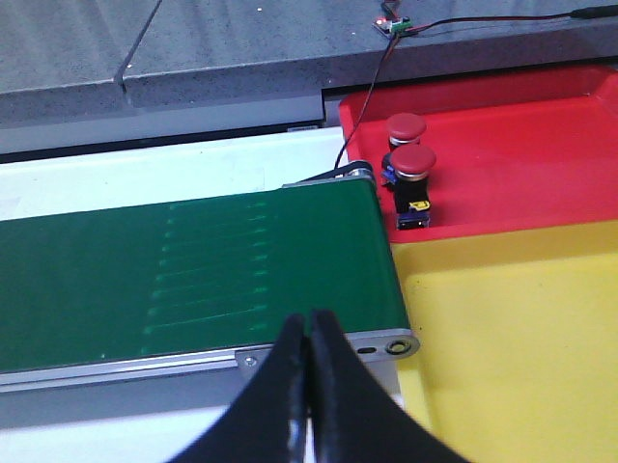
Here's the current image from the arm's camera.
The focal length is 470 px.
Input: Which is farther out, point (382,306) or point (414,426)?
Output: Point (382,306)
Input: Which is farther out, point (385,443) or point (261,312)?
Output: Point (261,312)
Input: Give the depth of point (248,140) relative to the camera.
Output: 59.0 centimetres
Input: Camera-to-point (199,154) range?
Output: 57.8 centimetres
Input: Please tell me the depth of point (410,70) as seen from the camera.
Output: 53.7 centimetres
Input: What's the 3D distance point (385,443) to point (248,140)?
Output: 54.8 centimetres
